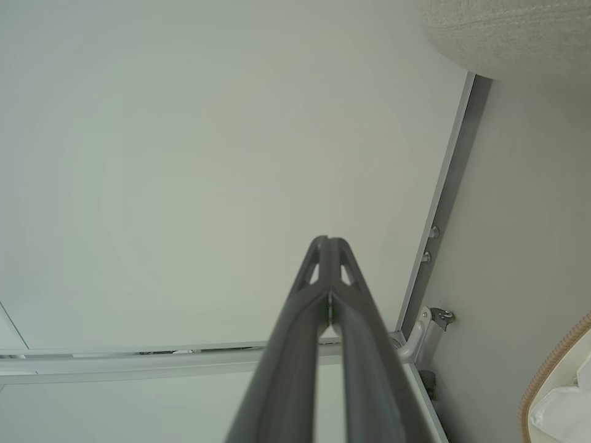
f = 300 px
The camera's distance to the basket at (x=572, y=344) comes out to 311 mm.
The camera is separated from the spot at (x=111, y=246) by 780 mm.
The spot at (x=505, y=316) appears at a camera distance of 603 mm.
The spot at (x=497, y=94) sits 630 mm from the camera.
The depth of the spot at (x=128, y=188) is 704 mm.
The spot at (x=283, y=79) lies at roughly 613 mm from the camera.
Relative to the camera, the spot at (x=331, y=128) sits at a depth of 663 mm.
In the real scene, the spot at (x=111, y=246) and the basket at (x=572, y=344) are separated by 904 mm, point to point.
